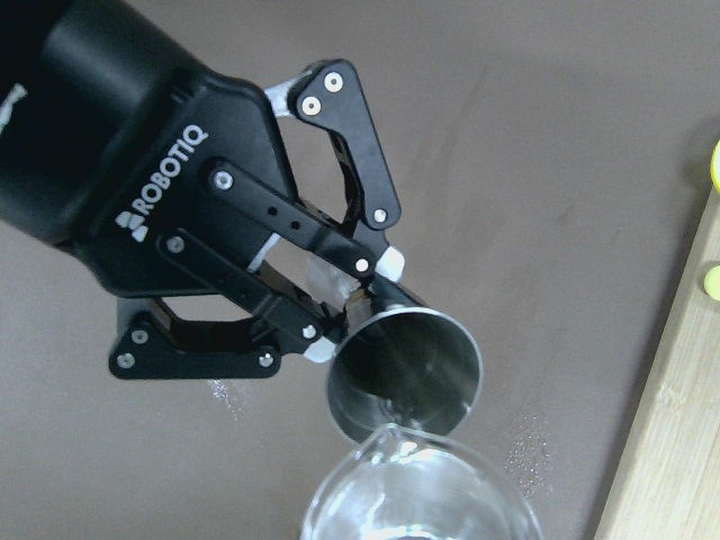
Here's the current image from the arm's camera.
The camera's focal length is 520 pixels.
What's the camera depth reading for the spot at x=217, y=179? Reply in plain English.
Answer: The spot at x=217, y=179 sits about 15 centimetres away.
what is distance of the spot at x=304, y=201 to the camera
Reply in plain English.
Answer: Maybe 17 centimetres.
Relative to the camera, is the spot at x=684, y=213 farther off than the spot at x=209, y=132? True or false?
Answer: True
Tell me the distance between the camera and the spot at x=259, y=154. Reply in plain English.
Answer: Approximately 16 centimetres.
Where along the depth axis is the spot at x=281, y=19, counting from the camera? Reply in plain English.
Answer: That's 39 centimetres.
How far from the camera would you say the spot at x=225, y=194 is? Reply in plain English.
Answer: Close to 16 centimetres.
